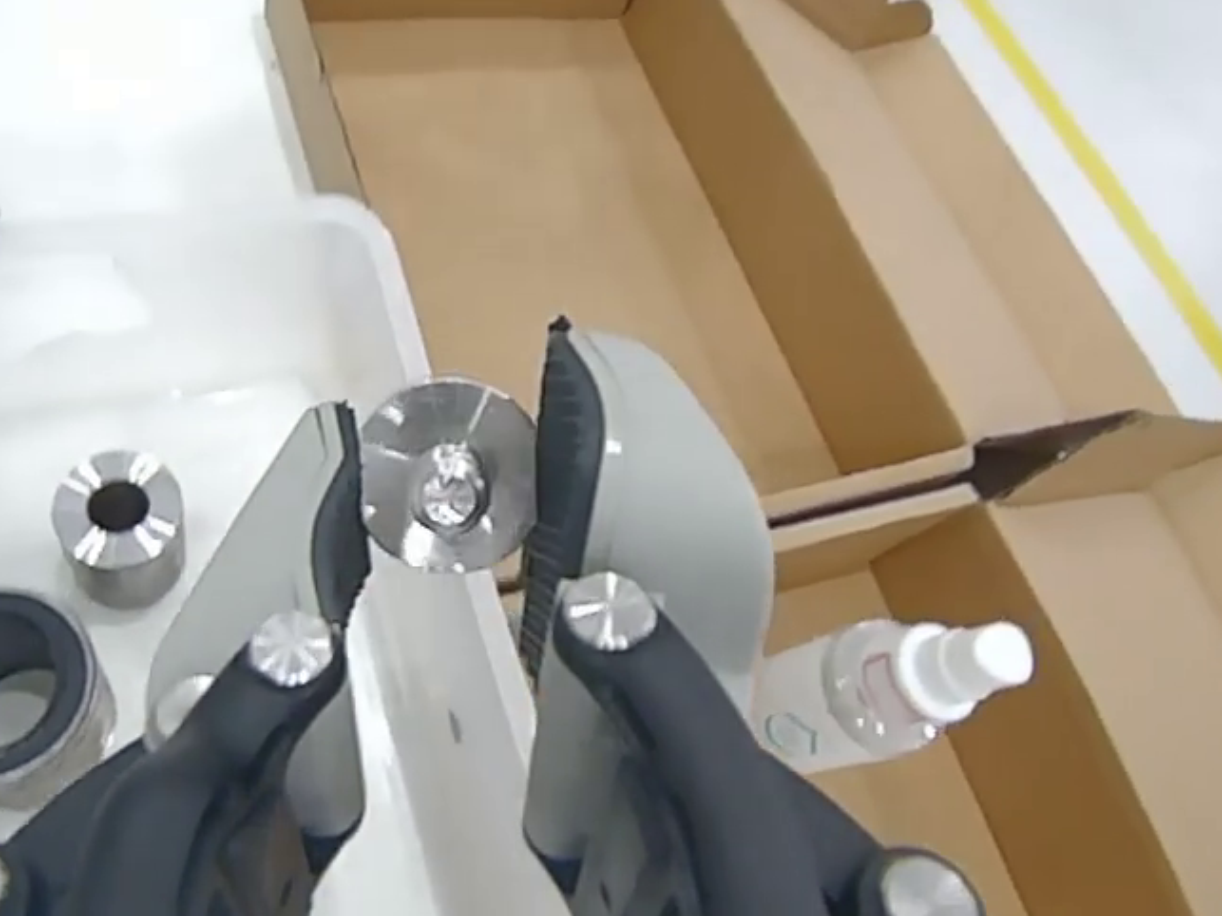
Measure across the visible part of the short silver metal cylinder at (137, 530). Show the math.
Actual size ≈ 3.7 cm
Endpoints: (54, 530), (183, 530)
Size in the image = 183 − 54 = 129 px
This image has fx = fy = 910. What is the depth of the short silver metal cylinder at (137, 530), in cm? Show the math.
Distance = focal length × actual size / size in the image = 910 × 3.7 / 129 = 26.1 cm
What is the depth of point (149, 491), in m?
0.279
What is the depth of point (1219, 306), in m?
1.559
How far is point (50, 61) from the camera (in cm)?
40.6
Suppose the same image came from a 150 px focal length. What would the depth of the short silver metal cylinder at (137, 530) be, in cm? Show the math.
Distance = focal length × actual size / size in the image = 150 × 3.7 / 129 = 4.3 cm
